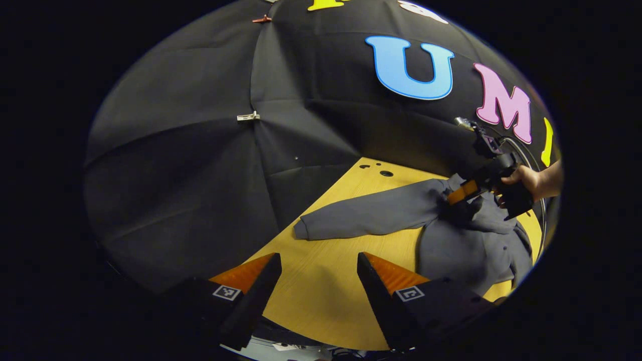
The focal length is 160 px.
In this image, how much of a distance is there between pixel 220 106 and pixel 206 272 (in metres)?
0.777

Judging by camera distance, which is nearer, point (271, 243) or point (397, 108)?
point (271, 243)

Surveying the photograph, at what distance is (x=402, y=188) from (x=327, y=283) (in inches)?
16.21

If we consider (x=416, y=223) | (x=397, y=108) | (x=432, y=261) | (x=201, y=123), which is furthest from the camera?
(x=397, y=108)

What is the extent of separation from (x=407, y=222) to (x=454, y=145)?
440mm

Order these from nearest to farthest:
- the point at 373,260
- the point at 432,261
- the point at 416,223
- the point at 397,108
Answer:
the point at 373,260
the point at 432,261
the point at 416,223
the point at 397,108

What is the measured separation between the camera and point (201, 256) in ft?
1.519

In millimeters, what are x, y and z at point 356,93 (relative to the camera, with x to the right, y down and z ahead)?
(139, -401, 522)

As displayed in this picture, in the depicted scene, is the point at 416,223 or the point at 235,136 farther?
the point at 235,136

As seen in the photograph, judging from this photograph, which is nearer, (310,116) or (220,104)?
(220,104)

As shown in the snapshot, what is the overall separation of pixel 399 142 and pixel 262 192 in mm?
630

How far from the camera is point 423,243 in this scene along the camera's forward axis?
0.270 metres

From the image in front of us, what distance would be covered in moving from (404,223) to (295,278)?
274 millimetres

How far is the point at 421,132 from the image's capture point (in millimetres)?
504

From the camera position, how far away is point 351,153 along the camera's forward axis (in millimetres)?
739

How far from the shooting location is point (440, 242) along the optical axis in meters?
0.262

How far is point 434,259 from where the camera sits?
0.741 ft

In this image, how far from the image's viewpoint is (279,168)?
0.687m

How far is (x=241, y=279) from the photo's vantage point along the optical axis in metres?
0.089

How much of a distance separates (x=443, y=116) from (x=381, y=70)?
0.293 m

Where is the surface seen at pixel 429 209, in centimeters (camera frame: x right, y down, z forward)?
(31.0, 8.1, 37.7)

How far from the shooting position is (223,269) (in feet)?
1.773

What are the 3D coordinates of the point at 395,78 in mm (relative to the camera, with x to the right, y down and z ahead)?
(266, -425, 406)
